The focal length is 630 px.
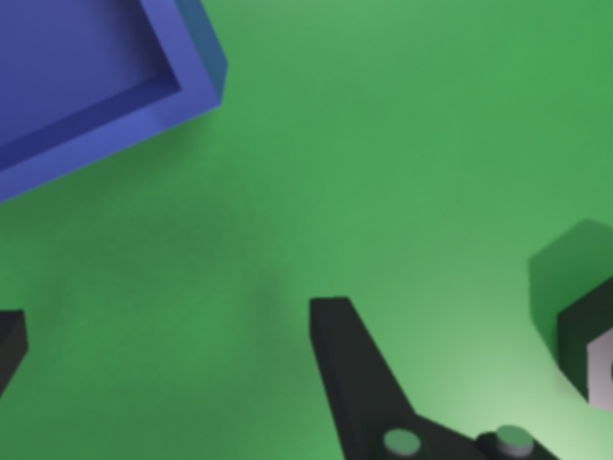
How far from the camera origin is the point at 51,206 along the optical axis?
196 mm

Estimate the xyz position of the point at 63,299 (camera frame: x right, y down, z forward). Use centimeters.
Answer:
(-8.2, 2.3, 20.8)

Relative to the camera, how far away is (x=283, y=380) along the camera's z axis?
0.227 m

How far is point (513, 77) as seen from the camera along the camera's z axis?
0.646 ft

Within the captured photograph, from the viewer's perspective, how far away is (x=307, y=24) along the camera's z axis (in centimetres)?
18.5

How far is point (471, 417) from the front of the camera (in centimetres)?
24.0

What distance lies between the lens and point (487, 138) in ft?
0.666

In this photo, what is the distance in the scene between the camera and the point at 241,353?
22.2 cm

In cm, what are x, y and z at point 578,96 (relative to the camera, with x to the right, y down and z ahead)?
(8.3, -4.1, 20.1)

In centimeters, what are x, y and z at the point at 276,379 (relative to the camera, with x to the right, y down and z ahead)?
(-1.1, 5.3, 22.7)

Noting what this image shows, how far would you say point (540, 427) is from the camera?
244mm

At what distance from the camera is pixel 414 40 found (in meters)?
0.190
